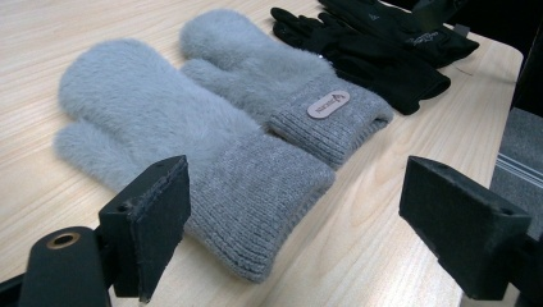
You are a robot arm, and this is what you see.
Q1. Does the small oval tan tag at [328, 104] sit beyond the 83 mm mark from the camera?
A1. yep

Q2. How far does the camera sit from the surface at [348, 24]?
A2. roughly 372 mm

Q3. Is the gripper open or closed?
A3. Open

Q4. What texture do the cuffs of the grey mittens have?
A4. Ribbed knit

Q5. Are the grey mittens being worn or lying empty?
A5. Lying empty

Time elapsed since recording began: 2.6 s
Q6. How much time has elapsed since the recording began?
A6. The elapsed time since the recording began is 2.6 seconds.

